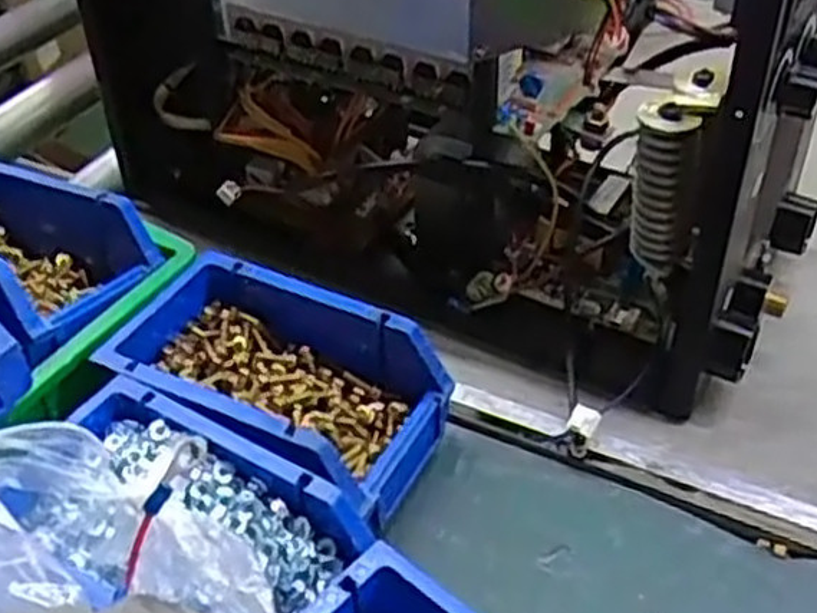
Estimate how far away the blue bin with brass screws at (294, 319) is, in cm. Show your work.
Endpoints: (156, 295), (430, 458)
True size ≈ 17.1 cm
Apparent size = √((430 − 156)² + (458 − 295)²) = 319 px
Focal length ≈ 980 px
Depth = focal length × true size / apparent size = 980 × 17.1 / 319 = 52.5 cm
